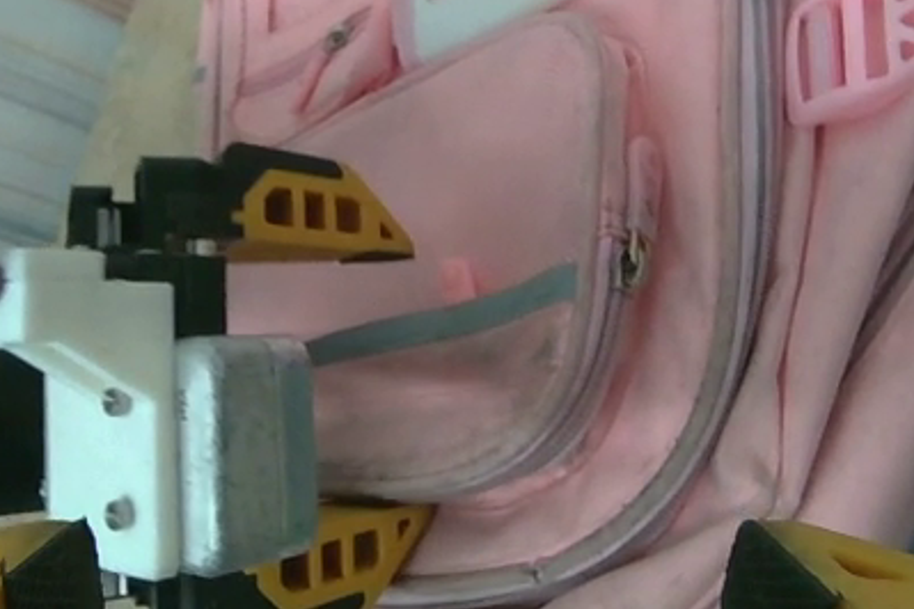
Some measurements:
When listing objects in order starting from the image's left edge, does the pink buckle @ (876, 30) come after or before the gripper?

After.

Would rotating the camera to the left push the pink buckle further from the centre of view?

Yes.

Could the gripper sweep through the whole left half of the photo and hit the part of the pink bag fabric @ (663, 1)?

No.

